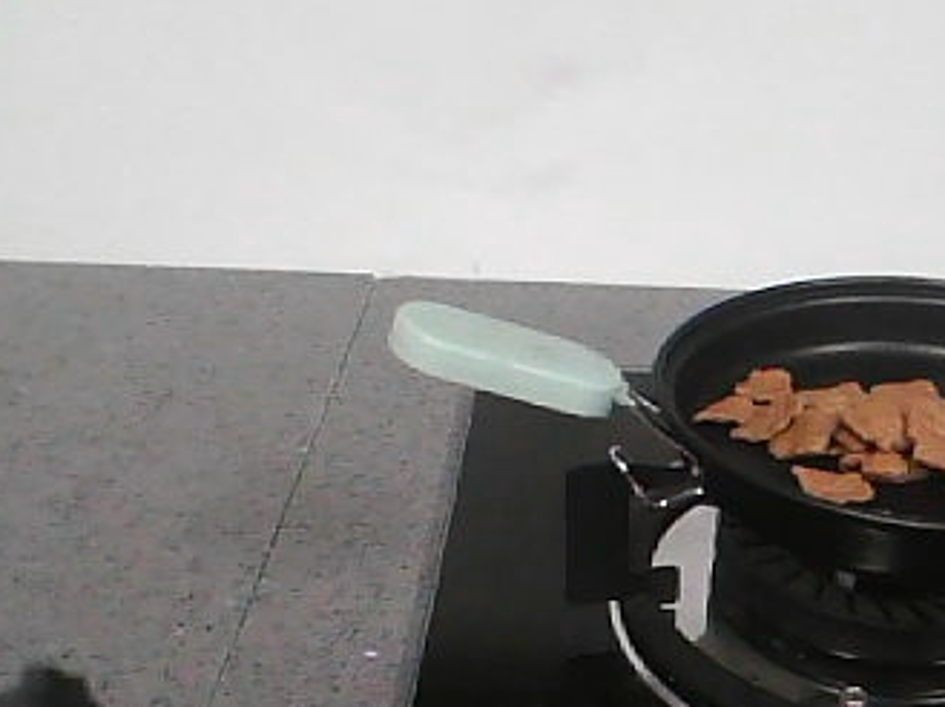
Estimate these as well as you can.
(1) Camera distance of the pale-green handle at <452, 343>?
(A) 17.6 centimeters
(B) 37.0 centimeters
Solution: B
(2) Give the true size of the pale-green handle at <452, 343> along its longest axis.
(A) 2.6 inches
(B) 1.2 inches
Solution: A
